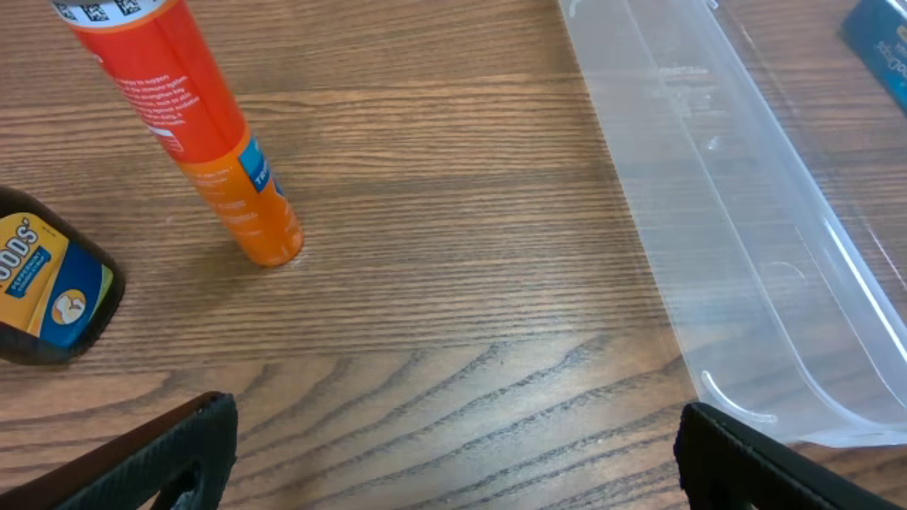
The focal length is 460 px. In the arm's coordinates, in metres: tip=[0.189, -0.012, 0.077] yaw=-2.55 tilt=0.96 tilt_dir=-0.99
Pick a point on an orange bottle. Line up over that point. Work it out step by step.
Orange bottle: pixel (139, 34)
Spot straight below the gripper: (447, 461)
Error right in the image ≈ -0.082 m
Error up in the image ≈ 0.091 m
Image right, in the arm's axes = (cos(yaw), sin(yaw)) = (cos(-2.55), sin(-2.55)) = (-0.830, -0.558)
Image up, in the arm's axes = (-sin(yaw), cos(yaw)) = (0.558, -0.830)
Move = error right × image right + error up × image up = -0.082 × (-0.830, -0.558) + 0.091 × (0.558, -0.830) = (0.119, -0.030) m
Goal = tip + move = (0.189, -0.012) + (0.119, -0.030) = (0.308, -0.042) m
Distance to move = √(0.119² + (-0.030)²) = 0.123 m
Lined up to begin with (within 0.02 m)? 0.123 ≥ 0.02, so no
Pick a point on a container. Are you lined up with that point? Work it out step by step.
Container: pixel (754, 122)
Spot straight below the gripper: (447, 461)
Error right in the image ≈ 0.173 m
Error up in the image ≈ 0.178 m
Image right, in the arm's axes = (cos(yaw), sin(yaw)) = (cos(-2.55), sin(-2.55)) = (-0.830, -0.558)
Image up, in the arm's axes = (-sin(yaw), cos(yaw)) = (0.558, -0.830)
Move = error right × image right + error up × image up = 0.173 × (-0.830, -0.558) + 0.178 × (0.558, -0.830) = (-0.044, -0.244) m
Goal = tip + move = (0.189, -0.012) + (-0.044, -0.244) = (0.145, -0.256) m
Distance to move = √((-0.044)² + (-0.244)²) = 0.248 m
Lined up (within 0.02 m)? 0.248 ≥ 0.02, so no
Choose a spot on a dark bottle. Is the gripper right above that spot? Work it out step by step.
Dark bottle: pixel (61, 276)
Spot straight below the gripper: (447, 461)
Error right in the image ≈ -0.149 m
Error up in the image ≈ 0.060 m
Image right, in the arm's axes = (cos(yaw), sin(yaw)) = (cos(-2.55), sin(-2.55)) = (-0.830, -0.558)
Image up, in the arm's axes = (-sin(yaw), cos(yaw)) = (0.558, -0.830)
Move = error right × image right + error up × image up = -0.149 × (-0.830, -0.558) + 0.060 × (0.558, -0.830) = (0.157, 0.033) m
Goal = tip + move = (0.189, -0.012) + (0.157, 0.033) = (0.346, 0.021) m
Distance to move = √(0.157² + 0.033²) = 0.160 m
Lined up (within 0.02 m)? 0.160 ≥ 0.02, so no
